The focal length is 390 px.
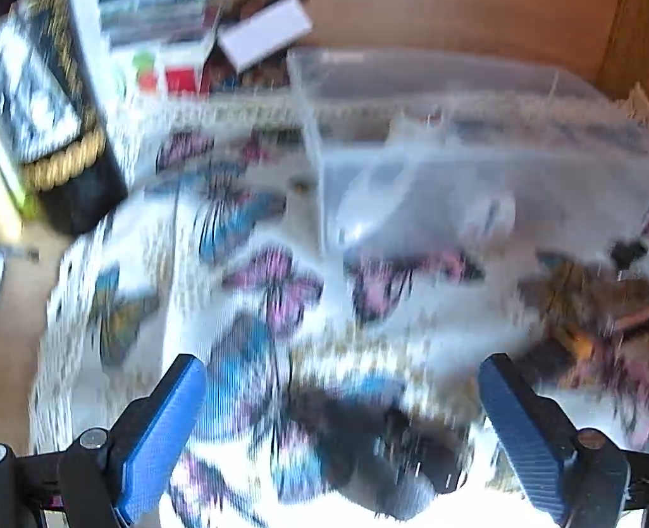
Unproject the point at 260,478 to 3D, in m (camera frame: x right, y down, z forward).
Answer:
(-0.026, 0.084, 0.134)

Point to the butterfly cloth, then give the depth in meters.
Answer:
[241, 326], 0.183 meters

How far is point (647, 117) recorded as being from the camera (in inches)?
13.16

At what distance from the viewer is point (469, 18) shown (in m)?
0.348

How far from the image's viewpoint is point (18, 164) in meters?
0.184

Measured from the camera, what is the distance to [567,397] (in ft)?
0.505

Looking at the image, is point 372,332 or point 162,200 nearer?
point 372,332

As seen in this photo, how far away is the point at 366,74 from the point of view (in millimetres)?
291

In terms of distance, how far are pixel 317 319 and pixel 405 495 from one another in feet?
0.302

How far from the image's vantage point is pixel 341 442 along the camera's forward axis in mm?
146

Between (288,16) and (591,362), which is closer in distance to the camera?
(591,362)

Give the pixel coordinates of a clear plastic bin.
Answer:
(482, 149)

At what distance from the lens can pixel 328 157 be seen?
0.513 ft

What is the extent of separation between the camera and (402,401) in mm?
158

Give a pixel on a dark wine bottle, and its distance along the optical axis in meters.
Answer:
[38, 86], 0.156 meters

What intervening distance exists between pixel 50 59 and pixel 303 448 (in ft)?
0.771

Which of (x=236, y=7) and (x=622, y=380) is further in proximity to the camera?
(x=236, y=7)

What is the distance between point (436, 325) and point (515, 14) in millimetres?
398

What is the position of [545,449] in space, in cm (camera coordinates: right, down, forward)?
(4.6, 4.0, 6.6)

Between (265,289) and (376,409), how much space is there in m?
0.083
